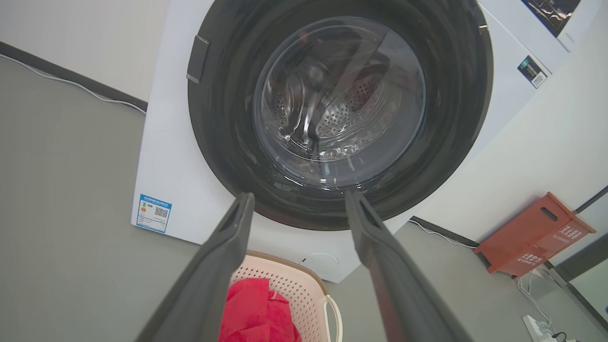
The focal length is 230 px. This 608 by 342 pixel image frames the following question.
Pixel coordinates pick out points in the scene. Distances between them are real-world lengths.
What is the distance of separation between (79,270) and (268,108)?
1.609 feet

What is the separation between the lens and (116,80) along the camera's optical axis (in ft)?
3.116

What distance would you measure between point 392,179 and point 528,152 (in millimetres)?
952

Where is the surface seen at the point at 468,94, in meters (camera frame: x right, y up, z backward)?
(0.260, 0.108, -0.351)

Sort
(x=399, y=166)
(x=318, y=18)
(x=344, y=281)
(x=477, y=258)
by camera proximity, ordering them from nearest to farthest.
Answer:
1. (x=318, y=18)
2. (x=399, y=166)
3. (x=344, y=281)
4. (x=477, y=258)

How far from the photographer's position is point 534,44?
0.349 m

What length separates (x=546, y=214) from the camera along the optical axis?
1.038 m

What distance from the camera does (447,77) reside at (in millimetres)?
345

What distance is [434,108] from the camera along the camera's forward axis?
1.233 ft

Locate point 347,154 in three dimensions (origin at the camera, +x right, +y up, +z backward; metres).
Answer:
(0.093, 0.020, -0.467)

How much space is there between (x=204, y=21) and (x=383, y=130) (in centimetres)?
33.9

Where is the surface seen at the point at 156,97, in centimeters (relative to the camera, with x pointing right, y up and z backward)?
(-24.1, 11.0, -37.6)

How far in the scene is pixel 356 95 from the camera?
40.3 centimetres

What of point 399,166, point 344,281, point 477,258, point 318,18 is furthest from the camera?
point 477,258

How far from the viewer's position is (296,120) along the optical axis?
17.11 inches

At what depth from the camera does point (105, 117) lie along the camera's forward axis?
79.7cm

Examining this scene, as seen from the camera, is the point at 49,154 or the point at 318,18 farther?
the point at 49,154

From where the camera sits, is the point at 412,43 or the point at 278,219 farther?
the point at 278,219

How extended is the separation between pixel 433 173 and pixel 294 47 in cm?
33.2

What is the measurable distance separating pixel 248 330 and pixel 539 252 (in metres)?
1.418

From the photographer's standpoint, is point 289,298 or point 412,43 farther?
point 289,298

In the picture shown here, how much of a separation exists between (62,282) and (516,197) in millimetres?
1659

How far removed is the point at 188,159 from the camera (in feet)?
1.450
